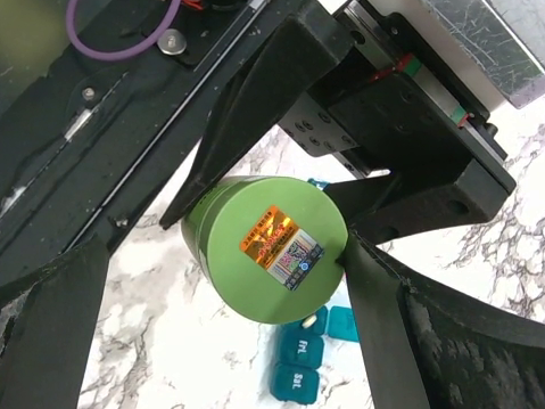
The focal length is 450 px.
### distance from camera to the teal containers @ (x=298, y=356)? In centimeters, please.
approximately 39.3 centimeters

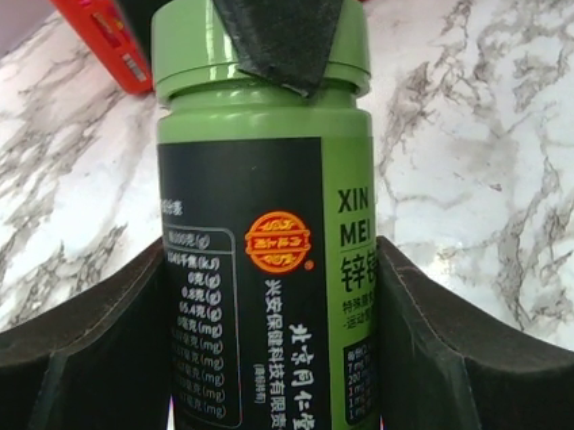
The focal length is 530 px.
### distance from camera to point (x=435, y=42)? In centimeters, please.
approximately 49.5 centimeters

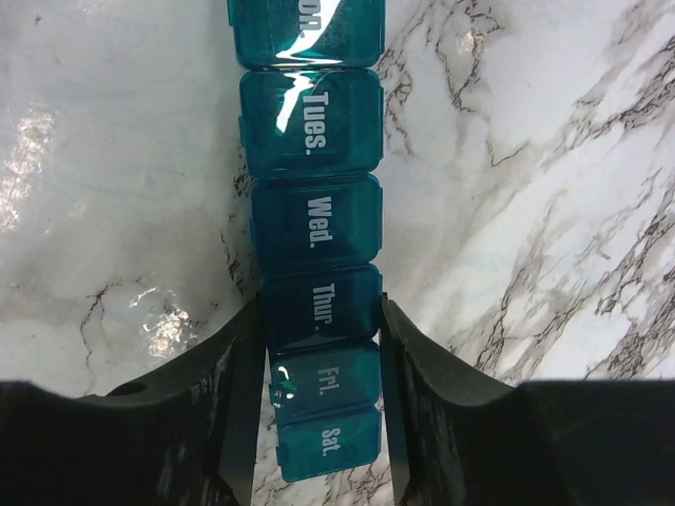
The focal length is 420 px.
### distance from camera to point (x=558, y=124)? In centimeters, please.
approximately 16.1 centimeters

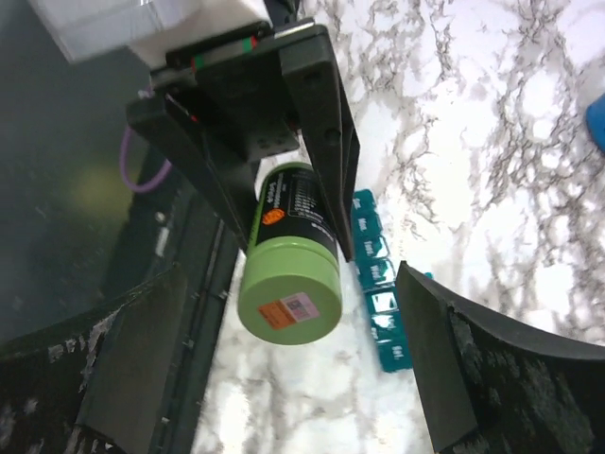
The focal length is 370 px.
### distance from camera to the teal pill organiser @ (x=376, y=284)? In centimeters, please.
approximately 40.0 centimeters

